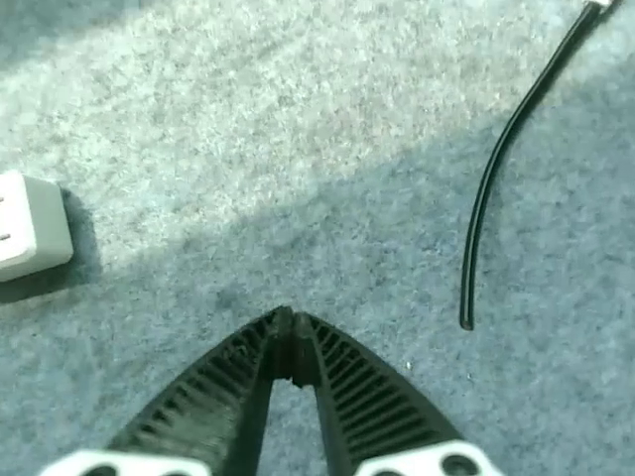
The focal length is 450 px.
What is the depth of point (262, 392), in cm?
9.6
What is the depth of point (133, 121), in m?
0.160
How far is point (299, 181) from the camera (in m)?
0.155
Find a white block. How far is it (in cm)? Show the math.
Position in the image: (31, 233)
Opposite edges: (36, 178), (36, 272)
Size in the image = 272 − 178 = 94 px
Real size ≈ 3.0 cm
Distance = focal length × real size / size in the image = 450 × 3.0 / 94 = 14.4 cm
